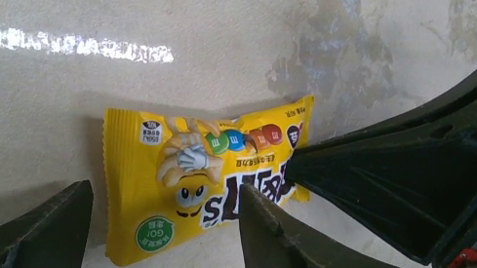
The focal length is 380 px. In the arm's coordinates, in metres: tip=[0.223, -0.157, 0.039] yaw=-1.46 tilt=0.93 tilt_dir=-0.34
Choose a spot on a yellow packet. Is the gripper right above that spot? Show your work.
Yellow packet: pixel (175, 170)
Where the gripper would land: (157, 189)
Error right in the picture ≈ 0.008 m
Error up in the picture ≈ 0.007 m
Picture right, in the arm's axes = (cos(yaw), sin(yaw)) = (cos(-1.46), sin(-1.46)) = (0.111, -0.994)
Picture up, in the arm's axes = (-sin(yaw), cos(yaw)) = (0.994, 0.111)
Move = error right · picture right + error up · picture up = 0.008 · (0.111, -0.994) + 0.007 · (0.994, 0.111) = (0.008, -0.007) m
New position = tip + move = (0.223, -0.157) + (0.008, -0.007) = (0.231, -0.164) m
Distance to move = √(0.008² + (-0.007)²) = 0.011 m
Lined up (within 0.02 m)? 0.011 < 0.02, so yes
